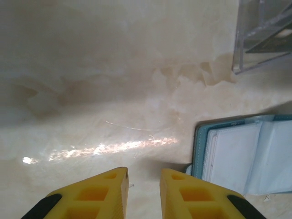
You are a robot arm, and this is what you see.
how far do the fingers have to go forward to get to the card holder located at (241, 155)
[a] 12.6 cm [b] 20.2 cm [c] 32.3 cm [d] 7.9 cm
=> [d]
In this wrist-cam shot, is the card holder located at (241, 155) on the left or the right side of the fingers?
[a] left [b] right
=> [b]
